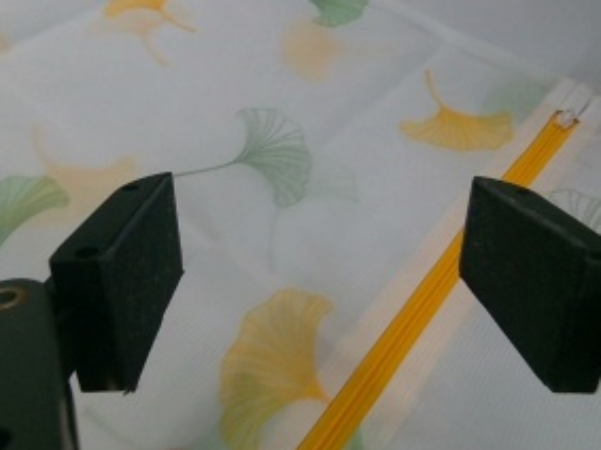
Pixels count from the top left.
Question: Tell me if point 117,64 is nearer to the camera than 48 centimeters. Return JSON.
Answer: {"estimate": true}

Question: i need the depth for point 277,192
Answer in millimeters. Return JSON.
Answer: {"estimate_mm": 188}

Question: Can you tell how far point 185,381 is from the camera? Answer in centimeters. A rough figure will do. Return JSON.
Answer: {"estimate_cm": 14}

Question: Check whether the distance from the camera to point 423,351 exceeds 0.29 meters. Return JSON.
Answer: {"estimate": false}

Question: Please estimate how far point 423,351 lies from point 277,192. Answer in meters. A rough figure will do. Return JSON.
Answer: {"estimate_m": 0.08}

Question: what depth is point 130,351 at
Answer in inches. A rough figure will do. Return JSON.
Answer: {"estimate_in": 3}

